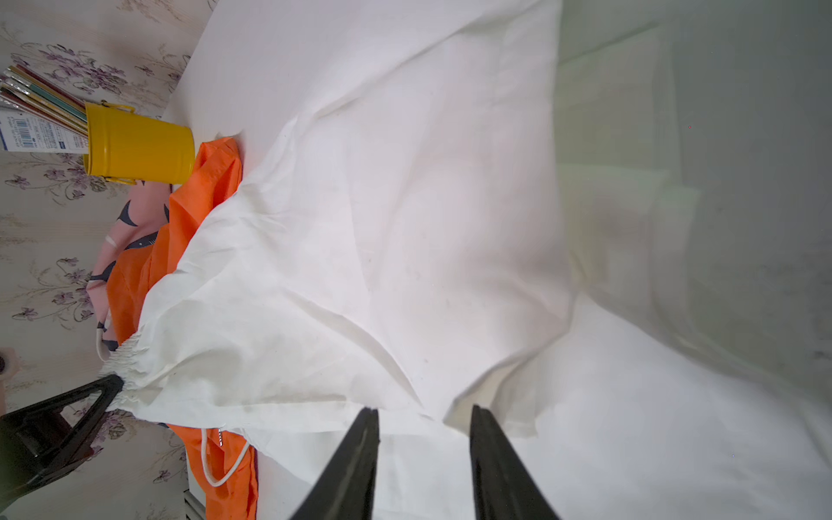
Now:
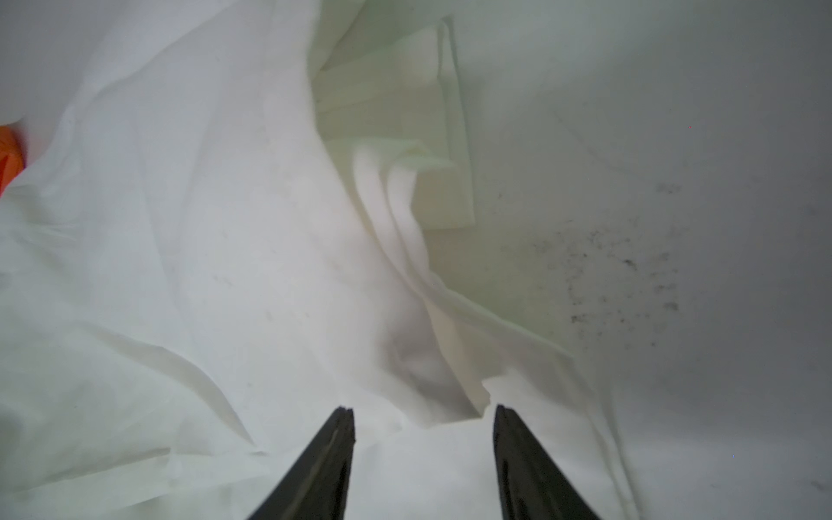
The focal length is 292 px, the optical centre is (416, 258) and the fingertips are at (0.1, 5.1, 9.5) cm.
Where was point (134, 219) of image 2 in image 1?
[335, 216]
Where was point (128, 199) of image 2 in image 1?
[332, 200]
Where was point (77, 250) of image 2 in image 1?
[287, 235]
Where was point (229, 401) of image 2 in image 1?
[402, 368]
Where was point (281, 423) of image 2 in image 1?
[444, 397]
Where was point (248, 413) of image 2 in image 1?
[421, 382]
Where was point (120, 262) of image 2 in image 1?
[318, 248]
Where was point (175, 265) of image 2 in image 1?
[372, 255]
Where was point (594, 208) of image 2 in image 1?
out of view
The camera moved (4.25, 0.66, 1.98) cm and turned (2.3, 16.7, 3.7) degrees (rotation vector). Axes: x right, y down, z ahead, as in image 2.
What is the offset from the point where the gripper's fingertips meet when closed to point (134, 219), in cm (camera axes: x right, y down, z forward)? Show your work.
Same point in image 1: (335, 216)
Lens distortion: small
With the camera's turn undone = (335, 216) rotated by (-2.3, -16.7, -3.7) degrees = (230, 232)
Disparity in x = 230 − 134 = 96 px
Pixels from centre = 230 − 416 = -186 px
Depth = (focal length × move right − pixels from centre × move ahead) ÷ disparity = (292 × 4.25 − (-186) × 1.98) ÷ 96 = (1241 − (-368.28)) ÷ 96 = 1609.28 ÷ 96 = 16.8 cm
Right of the camera ≈ -16.3 cm
Down from the camera ≈ -2.1 cm
Offset = (right, down, depth) − fingertips = (-16.3, -2.1, 16.8) − (0.1, 5.1, 9.5) = (-16.4, -7.2, 7.3) cm
Between the fingers? no
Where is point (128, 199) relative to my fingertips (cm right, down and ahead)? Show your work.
Same point in image 1: (332, 200)
Lens distortion: small
With the camera's turn undone = (332, 200) rotated by (-2.3, -16.7, -3.7) degrees = (225, 214)
Disparity in x = 225 − 128 = 97 px
Pixels from centre = 225 − 416 = -191 px
Depth = (focal length × move right − pixels from centre × move ahead) ÷ disparity = (292 × 4.25 − (-191) × 1.98) ÷ 97 = (1241 − (-378.18)) ÷ 97 = 1619.18 ÷ 97 = 16.7 cm
Right of the camera ≈ -16.6 cm
Down from the camera ≈ -3.2 cm
Offset = (right, down, depth) − fingertips = (-16.6, -3.2, 16.7) − (0.1, 5.1, 9.5) = (-16.7, -8.3, 7.2) cm
Between the fingers? no
